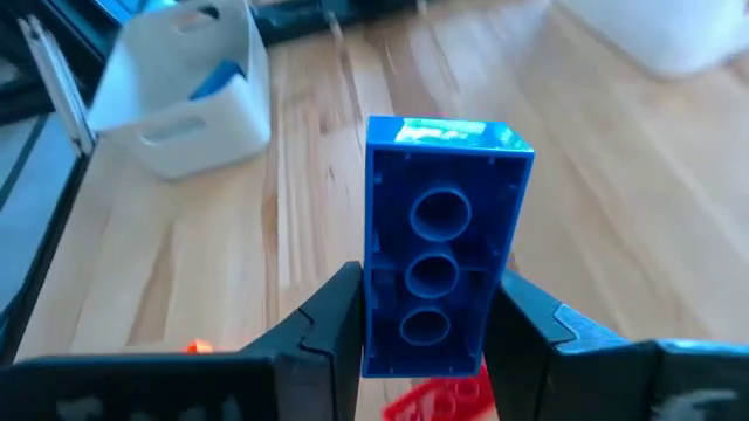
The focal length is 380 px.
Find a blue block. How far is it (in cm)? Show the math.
Location: (448, 165)
Endpoints: (365, 246), (509, 249)
Span in pixels = √((509 − 365)² + (249 − 246)²) = 144 px
Physical span ≈ 3.1 cm
Depth = focal length × physical span / span in pixels = 380 × 3.1 / 144 = 8.2 cm
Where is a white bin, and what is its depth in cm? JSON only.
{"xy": [189, 135], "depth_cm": 32.9}
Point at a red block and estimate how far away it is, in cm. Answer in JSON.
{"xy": [446, 399], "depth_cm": 21.0}
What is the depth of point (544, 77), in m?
0.353
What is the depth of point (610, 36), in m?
0.357
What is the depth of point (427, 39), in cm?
42.2
